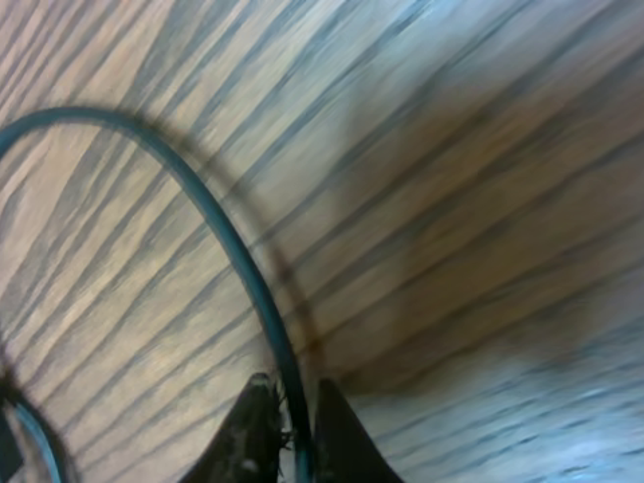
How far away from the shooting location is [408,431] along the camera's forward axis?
98 millimetres

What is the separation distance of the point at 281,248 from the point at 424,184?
0.034 metres

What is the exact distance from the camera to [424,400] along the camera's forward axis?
0.095 meters

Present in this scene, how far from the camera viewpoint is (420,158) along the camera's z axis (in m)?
0.082

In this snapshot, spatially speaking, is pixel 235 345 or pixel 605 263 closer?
pixel 605 263

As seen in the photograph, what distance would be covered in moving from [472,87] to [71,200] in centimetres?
10.0

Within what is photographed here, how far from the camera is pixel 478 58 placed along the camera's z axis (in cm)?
7.5

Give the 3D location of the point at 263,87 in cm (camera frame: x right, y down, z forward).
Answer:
(-1.2, -3.1, 8.8)

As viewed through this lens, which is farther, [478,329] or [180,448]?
[180,448]

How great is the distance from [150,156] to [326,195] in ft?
0.143

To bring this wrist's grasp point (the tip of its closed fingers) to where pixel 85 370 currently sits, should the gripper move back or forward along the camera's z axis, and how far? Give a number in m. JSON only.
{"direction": "forward", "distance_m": 0.033}

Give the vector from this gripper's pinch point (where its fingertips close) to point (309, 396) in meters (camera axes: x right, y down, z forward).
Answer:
(0.002, 0.003, 0.009)

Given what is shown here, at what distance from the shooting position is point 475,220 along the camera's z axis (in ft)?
0.269

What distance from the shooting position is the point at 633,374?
0.081 meters

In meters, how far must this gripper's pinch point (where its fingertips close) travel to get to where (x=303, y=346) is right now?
0.012

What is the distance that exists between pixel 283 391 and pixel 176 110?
0.069 m

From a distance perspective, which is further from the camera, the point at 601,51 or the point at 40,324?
the point at 40,324

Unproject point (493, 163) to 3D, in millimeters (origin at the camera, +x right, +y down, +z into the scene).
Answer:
(30, -14, 78)

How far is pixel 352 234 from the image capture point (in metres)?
0.090

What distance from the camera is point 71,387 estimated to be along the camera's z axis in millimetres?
131

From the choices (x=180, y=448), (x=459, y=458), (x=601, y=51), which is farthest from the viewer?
(x=180, y=448)

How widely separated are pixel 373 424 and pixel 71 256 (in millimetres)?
91

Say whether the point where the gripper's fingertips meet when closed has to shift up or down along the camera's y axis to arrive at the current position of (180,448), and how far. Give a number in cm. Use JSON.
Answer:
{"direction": "down", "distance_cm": 2.5}

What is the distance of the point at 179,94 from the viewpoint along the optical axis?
3.69 inches

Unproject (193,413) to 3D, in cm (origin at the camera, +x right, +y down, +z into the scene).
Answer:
(-3.5, 4.7, 11.8)

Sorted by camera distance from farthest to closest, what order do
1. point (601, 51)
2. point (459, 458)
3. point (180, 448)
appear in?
point (180, 448)
point (459, 458)
point (601, 51)

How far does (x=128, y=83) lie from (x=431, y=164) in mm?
70
